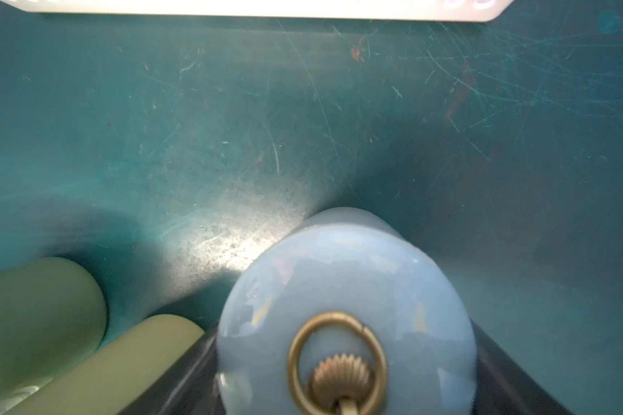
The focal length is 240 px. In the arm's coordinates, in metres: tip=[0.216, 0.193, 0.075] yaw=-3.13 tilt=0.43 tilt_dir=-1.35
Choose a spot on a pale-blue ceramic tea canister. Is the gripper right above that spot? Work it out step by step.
Pale-blue ceramic tea canister: at (342, 285)
Going straight down, the gripper lands at: (333, 338)
Gap right in the image ≈ 0.004 m
Gap up in the image ≈ 0.029 m
Image right, in the arm's axes = (cos(yaw), sin(yaw)) = (cos(-3.13), sin(-3.13)) = (-1.000, -0.012)
Image up, in the arm's axes = (-sin(yaw), cos(yaw)) = (0.012, -1.000)
Move = gap right · image right + gap up · image up = 0.004 · (-1.000, -0.012) + 0.029 · (0.012, -1.000) = (-0.004, -0.029) m
Target = tip + move = (0.216, 0.193) + (-0.004, -0.029) = (0.212, 0.164) m
Length of the move = √((-0.004)² + (-0.029)²) = 0.029 m
Lined up (within 0.02 m)? 0.029 ≥ 0.02, so no
